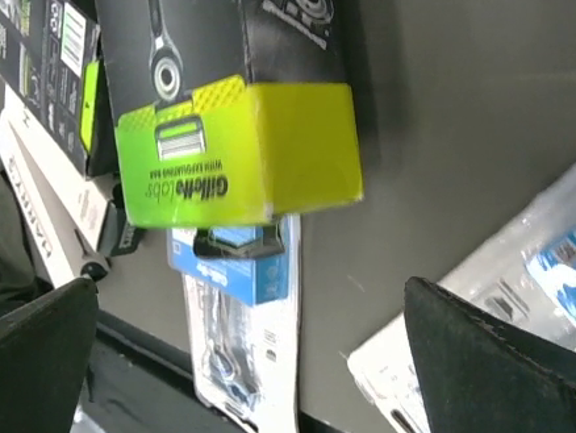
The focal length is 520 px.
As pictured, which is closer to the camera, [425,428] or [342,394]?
[425,428]

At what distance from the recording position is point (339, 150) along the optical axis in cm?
19.0

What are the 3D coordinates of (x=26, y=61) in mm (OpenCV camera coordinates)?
(-166, -99, 318)

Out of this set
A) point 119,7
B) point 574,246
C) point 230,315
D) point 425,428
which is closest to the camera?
point 574,246

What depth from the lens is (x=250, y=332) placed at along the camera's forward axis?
1.027 ft

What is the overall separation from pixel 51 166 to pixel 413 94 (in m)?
0.289

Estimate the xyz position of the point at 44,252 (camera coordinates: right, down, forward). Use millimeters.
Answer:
(-215, 31, 442)

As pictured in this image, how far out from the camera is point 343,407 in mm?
276

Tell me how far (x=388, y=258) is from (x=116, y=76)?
0.144 m

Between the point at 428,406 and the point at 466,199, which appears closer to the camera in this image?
the point at 428,406

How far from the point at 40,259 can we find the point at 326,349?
0.422m

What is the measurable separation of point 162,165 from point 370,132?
3.46 inches

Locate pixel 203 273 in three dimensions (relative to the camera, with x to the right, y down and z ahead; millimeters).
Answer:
(-50, 33, 301)

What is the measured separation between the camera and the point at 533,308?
188 mm

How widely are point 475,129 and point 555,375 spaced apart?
12.2 centimetres

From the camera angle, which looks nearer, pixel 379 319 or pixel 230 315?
pixel 379 319

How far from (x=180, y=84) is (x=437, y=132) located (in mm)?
99

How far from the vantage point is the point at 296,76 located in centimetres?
17.5

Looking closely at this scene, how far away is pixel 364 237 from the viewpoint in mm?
236

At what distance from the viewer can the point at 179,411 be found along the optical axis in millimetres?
411

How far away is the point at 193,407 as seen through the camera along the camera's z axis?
0.393m

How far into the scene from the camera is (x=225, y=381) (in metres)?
0.334

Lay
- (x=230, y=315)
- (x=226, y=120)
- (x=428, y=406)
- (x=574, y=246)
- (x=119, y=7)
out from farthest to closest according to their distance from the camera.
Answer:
1. (x=230, y=315)
2. (x=119, y=7)
3. (x=226, y=120)
4. (x=574, y=246)
5. (x=428, y=406)
